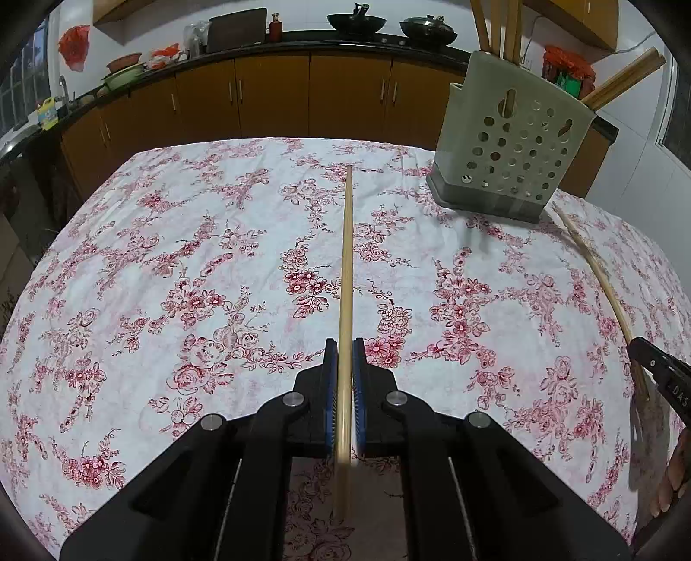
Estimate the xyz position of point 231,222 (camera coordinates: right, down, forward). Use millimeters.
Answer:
(-88, -45, 192)

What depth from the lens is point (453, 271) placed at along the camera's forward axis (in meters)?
0.18

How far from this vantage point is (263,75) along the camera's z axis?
98.1 cm

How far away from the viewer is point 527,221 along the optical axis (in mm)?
232

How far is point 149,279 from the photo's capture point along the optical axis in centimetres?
15.1

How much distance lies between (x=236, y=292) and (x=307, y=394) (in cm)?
9.4

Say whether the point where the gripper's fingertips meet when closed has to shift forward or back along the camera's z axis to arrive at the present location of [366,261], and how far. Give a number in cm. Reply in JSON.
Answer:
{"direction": "forward", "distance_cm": 4.5}

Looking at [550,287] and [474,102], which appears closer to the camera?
[474,102]

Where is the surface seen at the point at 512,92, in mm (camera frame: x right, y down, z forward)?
(125, -140, 131)

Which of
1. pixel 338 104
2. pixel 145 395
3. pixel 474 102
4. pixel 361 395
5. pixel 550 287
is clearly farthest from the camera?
pixel 338 104

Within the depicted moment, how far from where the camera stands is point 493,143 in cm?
17.3

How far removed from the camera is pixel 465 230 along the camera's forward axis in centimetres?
20.7

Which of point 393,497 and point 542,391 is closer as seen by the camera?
point 393,497

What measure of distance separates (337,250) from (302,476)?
0.454 feet

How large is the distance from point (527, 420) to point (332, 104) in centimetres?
139.4

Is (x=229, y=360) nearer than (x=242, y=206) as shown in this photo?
Yes

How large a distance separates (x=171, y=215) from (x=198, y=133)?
4.786 ft

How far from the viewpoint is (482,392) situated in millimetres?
121

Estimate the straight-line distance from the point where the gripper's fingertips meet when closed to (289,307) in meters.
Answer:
0.04

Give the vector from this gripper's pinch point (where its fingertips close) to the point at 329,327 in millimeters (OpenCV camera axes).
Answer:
(-8, -9, 12)

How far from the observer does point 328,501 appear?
0.09m

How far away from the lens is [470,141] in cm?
17.5

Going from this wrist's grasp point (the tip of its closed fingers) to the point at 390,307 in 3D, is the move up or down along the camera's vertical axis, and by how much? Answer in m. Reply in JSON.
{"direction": "up", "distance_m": 0.019}

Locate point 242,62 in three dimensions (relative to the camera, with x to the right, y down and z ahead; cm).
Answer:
(-50.7, -107.6, 91.0)

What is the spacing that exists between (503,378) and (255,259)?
0.561 feet

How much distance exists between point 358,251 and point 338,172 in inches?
4.39

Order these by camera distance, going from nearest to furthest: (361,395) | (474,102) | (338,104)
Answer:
(361,395) < (474,102) < (338,104)
